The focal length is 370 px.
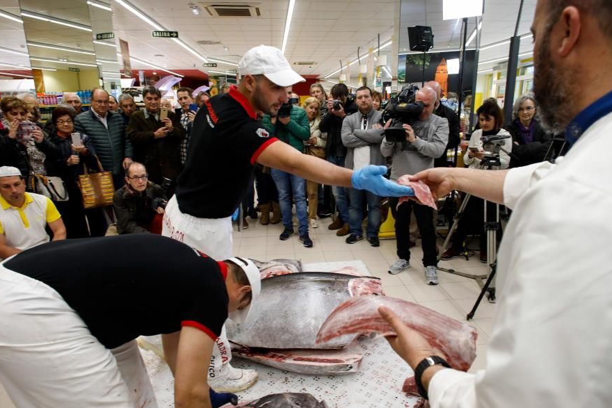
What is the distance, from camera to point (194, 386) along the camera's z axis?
137cm

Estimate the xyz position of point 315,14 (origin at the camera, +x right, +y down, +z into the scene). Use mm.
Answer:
(252, -4820, 9563)

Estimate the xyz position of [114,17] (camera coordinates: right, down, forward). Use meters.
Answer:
(-4.85, -4.75, 9.68)

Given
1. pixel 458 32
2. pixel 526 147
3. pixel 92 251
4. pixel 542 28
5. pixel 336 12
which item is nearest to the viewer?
pixel 542 28

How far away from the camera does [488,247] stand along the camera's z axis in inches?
131

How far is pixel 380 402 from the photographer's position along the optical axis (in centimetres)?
209

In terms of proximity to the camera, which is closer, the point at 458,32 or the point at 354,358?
the point at 354,358

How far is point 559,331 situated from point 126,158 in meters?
5.01

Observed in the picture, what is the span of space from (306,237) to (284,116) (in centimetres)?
162

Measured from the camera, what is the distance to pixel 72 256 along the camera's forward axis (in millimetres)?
1416

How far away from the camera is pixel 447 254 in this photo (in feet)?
14.4

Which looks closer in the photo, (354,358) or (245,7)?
(354,358)

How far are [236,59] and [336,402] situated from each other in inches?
690

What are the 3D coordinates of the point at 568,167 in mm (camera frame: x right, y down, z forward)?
(396, -56, 551)

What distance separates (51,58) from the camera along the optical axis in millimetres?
8051

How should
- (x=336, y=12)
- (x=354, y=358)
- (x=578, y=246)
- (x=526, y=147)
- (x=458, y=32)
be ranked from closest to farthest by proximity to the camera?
(x=578, y=246), (x=354, y=358), (x=526, y=147), (x=458, y=32), (x=336, y=12)

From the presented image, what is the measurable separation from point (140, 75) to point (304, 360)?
1509 centimetres

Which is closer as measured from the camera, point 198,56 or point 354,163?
point 354,163

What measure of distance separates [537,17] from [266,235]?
4919 millimetres

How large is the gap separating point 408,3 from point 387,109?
12.4 ft

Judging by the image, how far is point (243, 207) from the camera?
5.87 m

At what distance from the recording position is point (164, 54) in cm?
1589

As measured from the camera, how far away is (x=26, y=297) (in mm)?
1341
